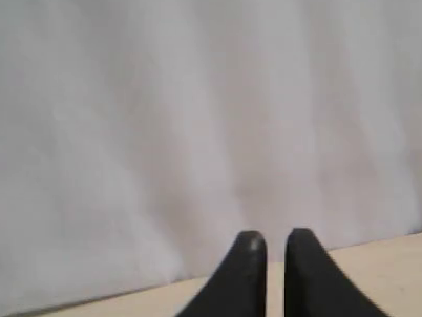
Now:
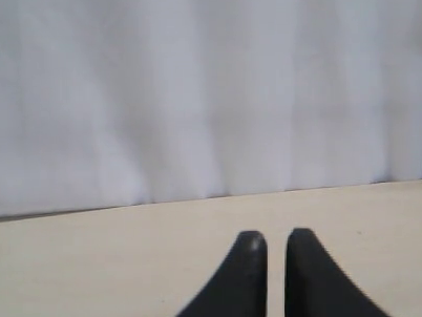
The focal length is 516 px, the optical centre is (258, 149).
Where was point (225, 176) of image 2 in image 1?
hidden
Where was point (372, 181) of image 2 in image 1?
[408, 232]
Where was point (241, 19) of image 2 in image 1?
[257, 91]
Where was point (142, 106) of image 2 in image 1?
[171, 184]
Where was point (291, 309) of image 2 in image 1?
on the gripper
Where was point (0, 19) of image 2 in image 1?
[33, 120]
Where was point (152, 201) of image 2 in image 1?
[189, 276]
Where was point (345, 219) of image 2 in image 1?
[385, 276]
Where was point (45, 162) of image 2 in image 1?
[83, 249]
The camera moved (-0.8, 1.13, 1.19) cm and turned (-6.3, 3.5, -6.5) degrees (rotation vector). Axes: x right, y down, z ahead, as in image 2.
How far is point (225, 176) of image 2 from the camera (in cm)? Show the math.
Match in image 1: hidden, so can't triangulate
Depth by eye ≈ 71.7 cm
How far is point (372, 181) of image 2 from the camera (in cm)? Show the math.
Match in image 1: (408, 232)
Lens distortion: small
With the camera's turn undone = (408, 232) rotated by (6.3, -3.5, 6.5) degrees = (366, 188)
Shift in y = 188 − 181 = 7 px, too small to triangulate
Depth by eye ≈ 74.8 cm
